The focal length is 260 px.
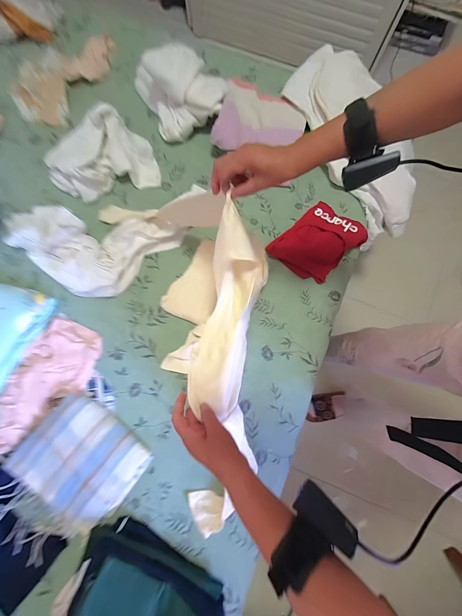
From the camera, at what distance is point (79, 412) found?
65.9 cm

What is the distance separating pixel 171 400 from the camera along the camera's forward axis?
70.4 centimetres

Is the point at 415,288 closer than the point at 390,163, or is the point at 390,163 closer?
the point at 390,163

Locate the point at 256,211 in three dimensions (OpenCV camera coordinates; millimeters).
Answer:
(79, -296, 805)

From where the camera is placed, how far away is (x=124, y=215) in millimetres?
790

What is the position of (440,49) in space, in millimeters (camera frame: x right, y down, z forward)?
(1212, -1495, 1514)

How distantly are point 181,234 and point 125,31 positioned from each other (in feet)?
2.695

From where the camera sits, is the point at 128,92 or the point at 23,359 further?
the point at 128,92

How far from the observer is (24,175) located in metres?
0.810

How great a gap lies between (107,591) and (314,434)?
0.956 metres

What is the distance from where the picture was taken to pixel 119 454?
25.09 inches

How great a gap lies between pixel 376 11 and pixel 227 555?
6.959ft

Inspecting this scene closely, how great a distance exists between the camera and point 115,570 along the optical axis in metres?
0.544

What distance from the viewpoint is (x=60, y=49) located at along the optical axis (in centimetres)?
94.3

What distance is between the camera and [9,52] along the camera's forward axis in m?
0.897

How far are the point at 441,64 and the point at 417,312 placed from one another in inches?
45.21

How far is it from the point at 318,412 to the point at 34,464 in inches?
37.75

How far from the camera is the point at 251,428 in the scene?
0.691 metres

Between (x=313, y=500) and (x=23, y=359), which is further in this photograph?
(x=23, y=359)

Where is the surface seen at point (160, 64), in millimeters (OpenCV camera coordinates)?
(-194, -669, 719)

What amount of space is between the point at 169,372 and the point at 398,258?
3.632 ft

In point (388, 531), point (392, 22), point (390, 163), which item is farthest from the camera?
point (392, 22)

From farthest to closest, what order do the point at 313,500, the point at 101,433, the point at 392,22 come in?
the point at 392,22, the point at 101,433, the point at 313,500
